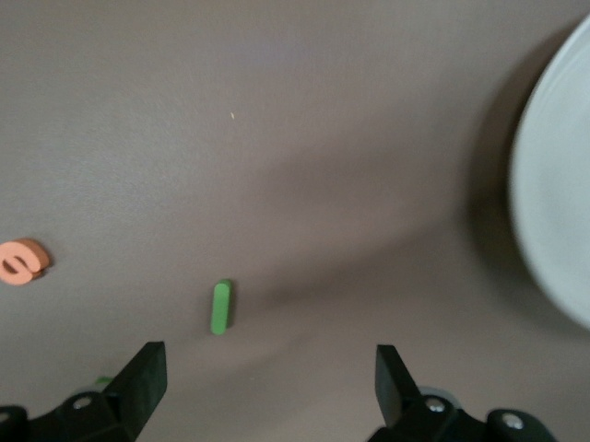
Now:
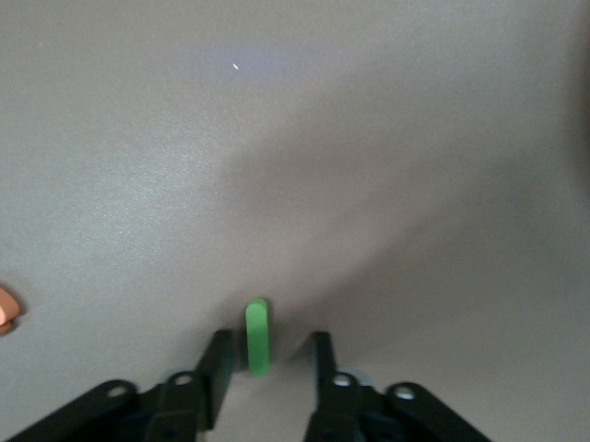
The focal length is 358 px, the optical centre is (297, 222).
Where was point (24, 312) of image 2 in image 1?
[52, 265]
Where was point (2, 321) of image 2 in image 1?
[37, 270]
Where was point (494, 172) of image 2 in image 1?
[403, 217]
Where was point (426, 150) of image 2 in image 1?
[358, 194]
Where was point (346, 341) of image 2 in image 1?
[283, 319]
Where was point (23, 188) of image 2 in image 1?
[64, 175]
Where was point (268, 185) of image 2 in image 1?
[244, 201]
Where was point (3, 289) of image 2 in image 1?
[39, 246]
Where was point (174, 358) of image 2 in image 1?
[158, 314]
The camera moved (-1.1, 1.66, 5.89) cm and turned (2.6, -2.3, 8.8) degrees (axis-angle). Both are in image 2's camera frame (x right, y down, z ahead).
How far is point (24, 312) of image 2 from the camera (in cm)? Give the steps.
Same point in image 1: (52, 265)
Lens distortion: small
Without the rotation = (52, 265) rotated by (-2.6, 2.3, -8.8) degrees = (81, 316)
Shift in x = 81 - 24 = 57 px
Pixels from centre = 81 - 297 = -216 px
Depth = (focal length · move right - pixels from centre · move ahead) / shift = (358 · (-1.1) - (-216) · 5.89) / 57 = (-393.8 - (-1272.24)) / 57 = 878.44 / 57 = 15.4 cm
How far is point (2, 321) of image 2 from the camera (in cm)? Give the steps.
Same point in image 1: (37, 270)
Lens distortion: small
Without the rotation = (37, 270) rotated by (-2.6, 2.3, -8.8) degrees = (67, 323)
Shift in x = 67 - 2 = 65 px
Pixels from centre = 67 - 297 = -230 px
Depth = (focal length · move right - pixels from centre · move ahead) / shift = (358 · (-1.1) - (-230) · 5.89) / 65 = (-393.8 - (-1354.7)) / 65 = 960.9 / 65 = 14.8 cm
